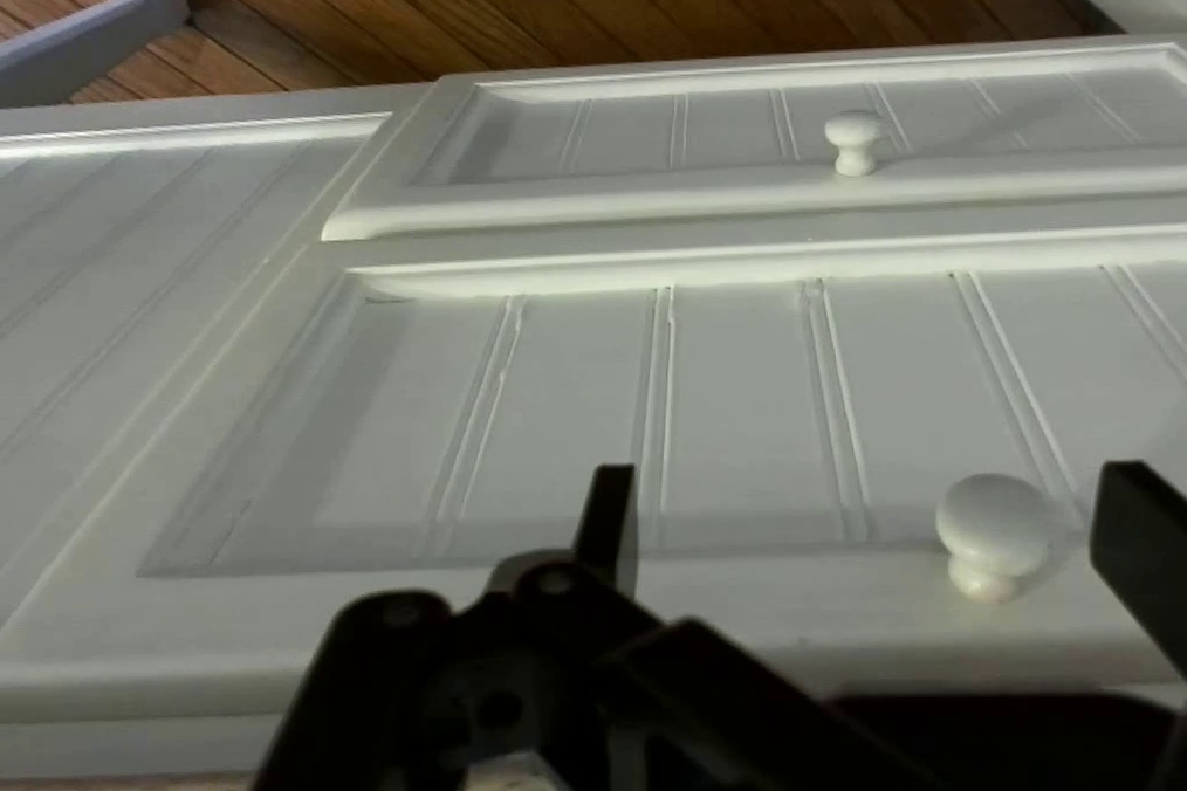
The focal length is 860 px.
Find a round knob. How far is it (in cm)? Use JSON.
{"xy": [857, 128], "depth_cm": 38.4}
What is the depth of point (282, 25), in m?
0.98
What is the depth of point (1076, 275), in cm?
33.1
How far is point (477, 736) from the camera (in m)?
0.11
